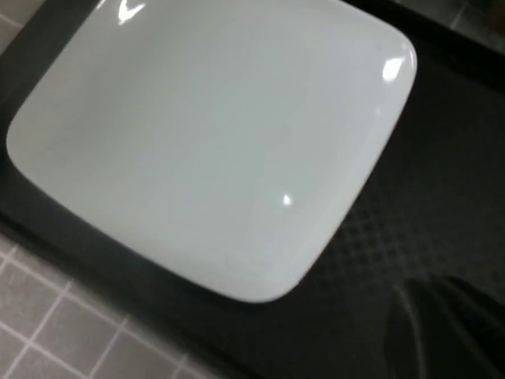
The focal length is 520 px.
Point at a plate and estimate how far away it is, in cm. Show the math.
Pixel: (205, 139)
Endpoints: (78, 29), (357, 194)
Apparent size = sqrt((357 - 78)**2 + (194 - 29)**2) = 324 px
Actual size ~ 24.3 cm
Distance from the camera = focal length * actual size / apparent size = 520 * 24.3 / 324 = 39.0 cm
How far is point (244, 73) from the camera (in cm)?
40.4
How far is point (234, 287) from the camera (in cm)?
35.1
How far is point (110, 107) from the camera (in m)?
0.397
